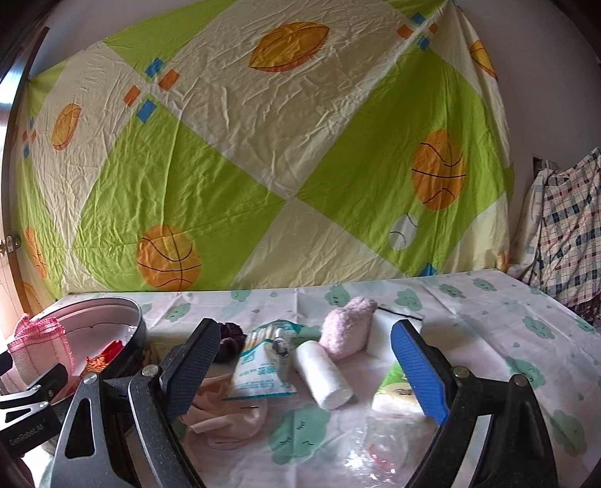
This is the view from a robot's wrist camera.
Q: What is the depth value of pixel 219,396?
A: Approx. 18.0 cm.
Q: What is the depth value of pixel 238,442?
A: Approx. 13.9 cm.
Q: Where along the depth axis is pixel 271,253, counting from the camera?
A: Approx. 43.2 cm.
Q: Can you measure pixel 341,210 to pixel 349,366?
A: Approx. 27.1 cm.
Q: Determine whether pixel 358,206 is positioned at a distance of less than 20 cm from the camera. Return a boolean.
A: False
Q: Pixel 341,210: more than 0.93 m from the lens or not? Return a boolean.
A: False
